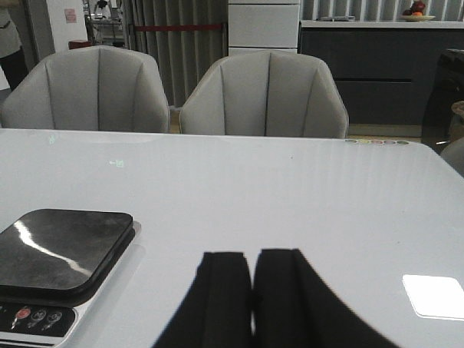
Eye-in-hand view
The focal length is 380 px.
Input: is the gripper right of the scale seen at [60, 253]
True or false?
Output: true
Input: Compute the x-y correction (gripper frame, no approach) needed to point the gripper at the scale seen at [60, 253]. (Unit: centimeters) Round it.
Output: 19 cm left; 14 cm down
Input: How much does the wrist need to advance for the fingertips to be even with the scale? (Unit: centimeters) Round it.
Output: 24 cm
